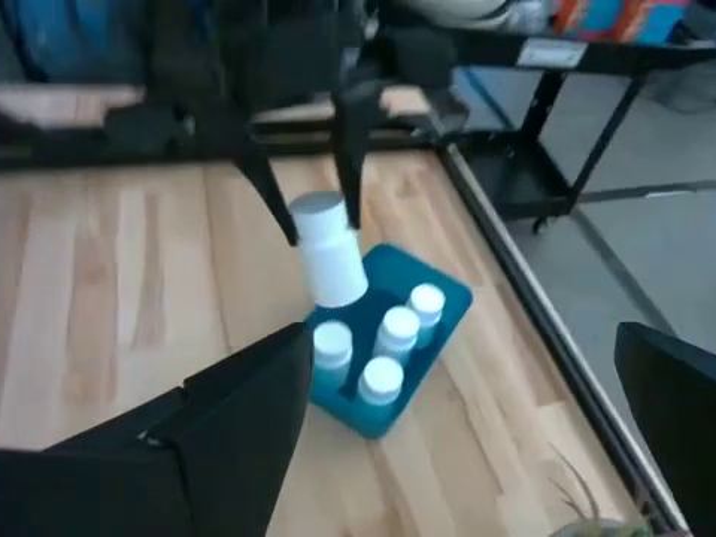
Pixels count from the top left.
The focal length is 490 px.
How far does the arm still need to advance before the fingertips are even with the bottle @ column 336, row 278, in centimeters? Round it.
About 19 cm.
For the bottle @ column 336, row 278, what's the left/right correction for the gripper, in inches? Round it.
3 in to the left.
